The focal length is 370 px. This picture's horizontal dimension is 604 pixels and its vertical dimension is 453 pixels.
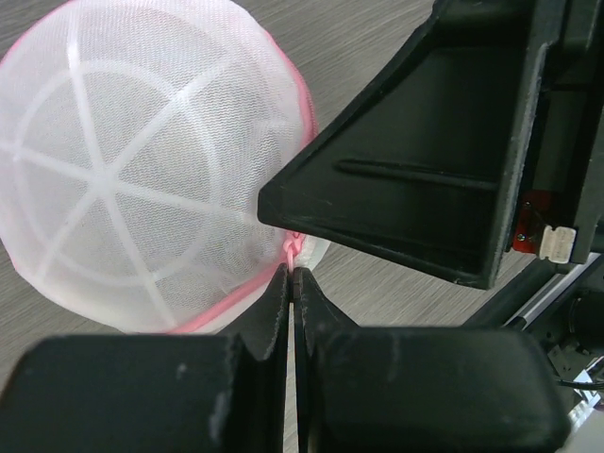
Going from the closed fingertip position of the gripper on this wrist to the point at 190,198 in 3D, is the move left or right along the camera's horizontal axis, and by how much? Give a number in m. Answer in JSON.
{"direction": "left", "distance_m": 0.042}

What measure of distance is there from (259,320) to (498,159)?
74mm

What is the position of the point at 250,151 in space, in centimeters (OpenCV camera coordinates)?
(-2.0, -3.0, 14.2)

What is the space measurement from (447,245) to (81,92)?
150 mm

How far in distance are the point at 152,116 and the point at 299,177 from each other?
0.067 metres

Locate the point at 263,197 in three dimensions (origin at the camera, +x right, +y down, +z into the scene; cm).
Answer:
(-1.4, -1.1, 13.4)

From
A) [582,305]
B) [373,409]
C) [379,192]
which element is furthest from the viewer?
[582,305]

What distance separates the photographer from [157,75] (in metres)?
0.144

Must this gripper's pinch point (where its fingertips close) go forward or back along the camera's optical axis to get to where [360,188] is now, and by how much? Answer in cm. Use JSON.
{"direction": "back", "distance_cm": 3.4}

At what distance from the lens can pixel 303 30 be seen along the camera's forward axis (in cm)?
33.7

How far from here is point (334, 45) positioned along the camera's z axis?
34.5cm

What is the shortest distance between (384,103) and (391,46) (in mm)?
299

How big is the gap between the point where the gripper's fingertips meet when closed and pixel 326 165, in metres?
0.050

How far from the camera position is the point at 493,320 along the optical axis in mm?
380

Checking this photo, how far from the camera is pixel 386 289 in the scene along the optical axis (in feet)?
1.099

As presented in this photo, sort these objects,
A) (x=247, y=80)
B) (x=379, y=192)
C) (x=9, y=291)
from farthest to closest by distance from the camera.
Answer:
(x=9, y=291) → (x=247, y=80) → (x=379, y=192)

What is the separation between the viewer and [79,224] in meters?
0.156

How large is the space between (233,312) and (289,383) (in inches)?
6.63

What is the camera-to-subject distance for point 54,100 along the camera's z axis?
5.93 inches

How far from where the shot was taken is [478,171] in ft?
0.329

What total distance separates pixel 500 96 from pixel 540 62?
0.047ft

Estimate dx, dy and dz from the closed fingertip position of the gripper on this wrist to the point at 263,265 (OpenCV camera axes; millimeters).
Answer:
(-13, -3, 4)

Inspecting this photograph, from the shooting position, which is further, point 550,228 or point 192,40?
point 192,40

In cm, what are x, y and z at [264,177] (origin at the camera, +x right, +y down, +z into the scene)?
(-1.5, -1.9, 14.2)

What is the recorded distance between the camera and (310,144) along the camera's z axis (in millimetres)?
120

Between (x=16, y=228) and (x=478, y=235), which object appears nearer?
(x=478, y=235)

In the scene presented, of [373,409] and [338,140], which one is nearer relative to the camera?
[373,409]
